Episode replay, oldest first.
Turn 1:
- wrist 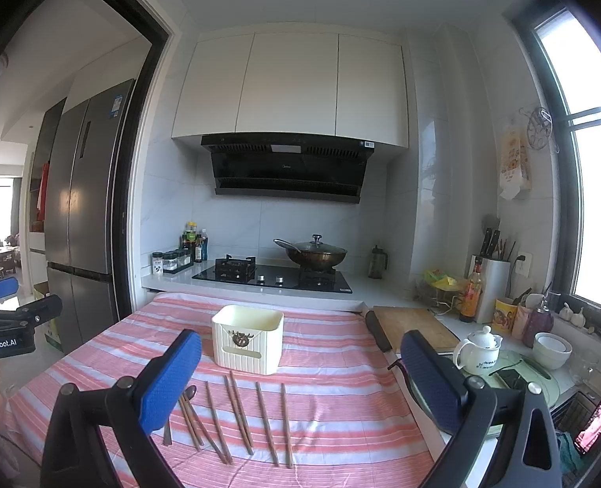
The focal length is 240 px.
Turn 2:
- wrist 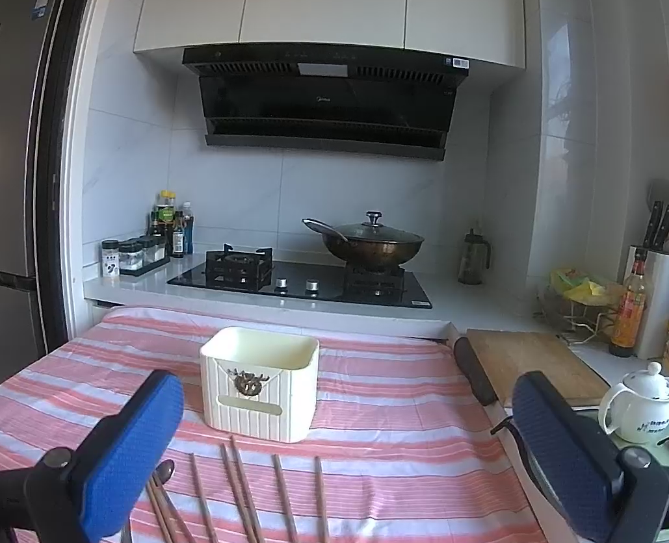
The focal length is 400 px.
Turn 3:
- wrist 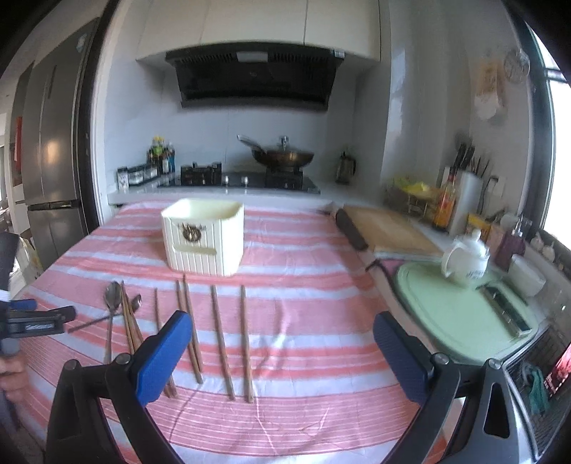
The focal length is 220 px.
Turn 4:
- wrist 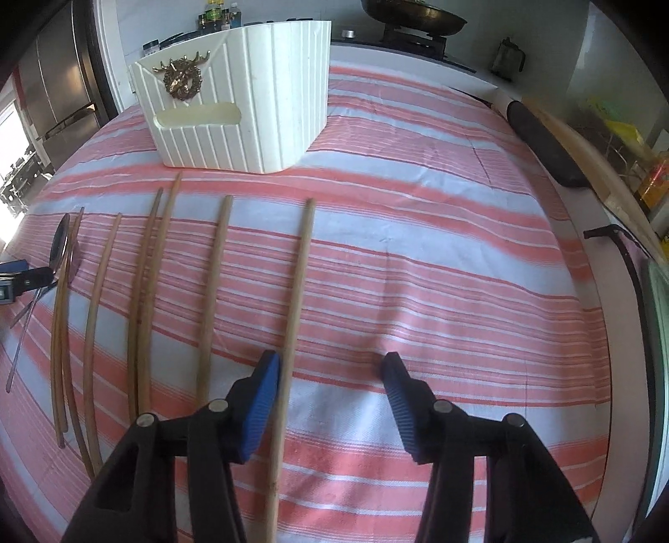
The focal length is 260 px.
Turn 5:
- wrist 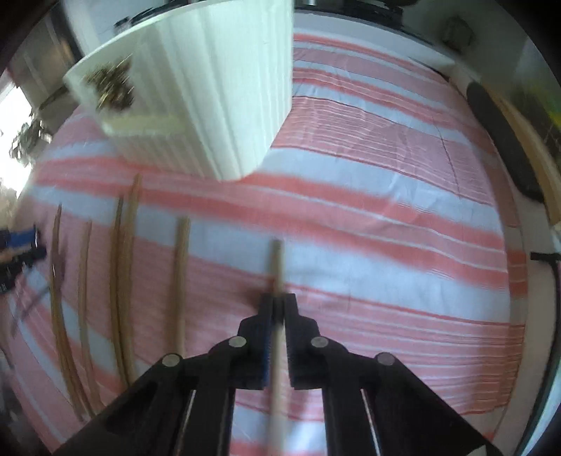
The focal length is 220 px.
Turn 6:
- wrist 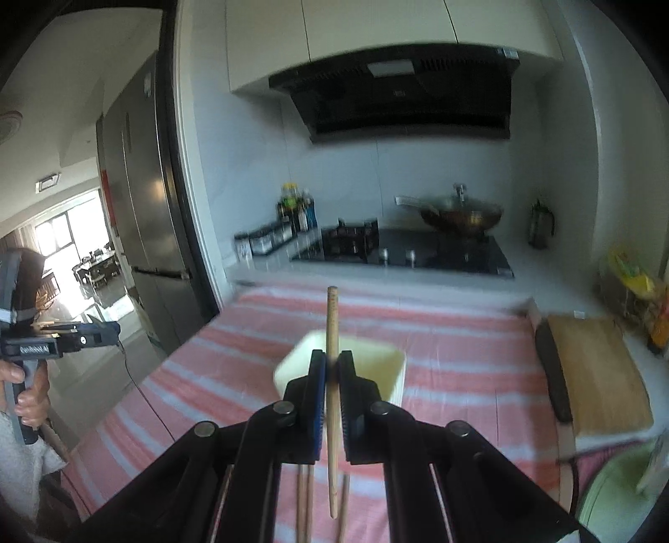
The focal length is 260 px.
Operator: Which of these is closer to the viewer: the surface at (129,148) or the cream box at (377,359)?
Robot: the cream box at (377,359)
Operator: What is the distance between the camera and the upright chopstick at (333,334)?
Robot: 0.128 meters
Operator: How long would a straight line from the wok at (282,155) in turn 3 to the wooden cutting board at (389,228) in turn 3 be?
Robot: 0.598 meters
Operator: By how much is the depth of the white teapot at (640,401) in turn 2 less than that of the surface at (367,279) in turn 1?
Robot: 0.977 meters
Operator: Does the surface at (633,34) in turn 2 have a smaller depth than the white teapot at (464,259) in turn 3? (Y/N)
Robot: N
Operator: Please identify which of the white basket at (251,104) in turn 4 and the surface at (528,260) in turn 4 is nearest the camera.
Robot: the white basket at (251,104) in turn 4
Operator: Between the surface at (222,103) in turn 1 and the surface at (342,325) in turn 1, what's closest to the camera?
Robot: the surface at (342,325) in turn 1
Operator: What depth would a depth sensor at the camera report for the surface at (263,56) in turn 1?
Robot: 1.056 meters
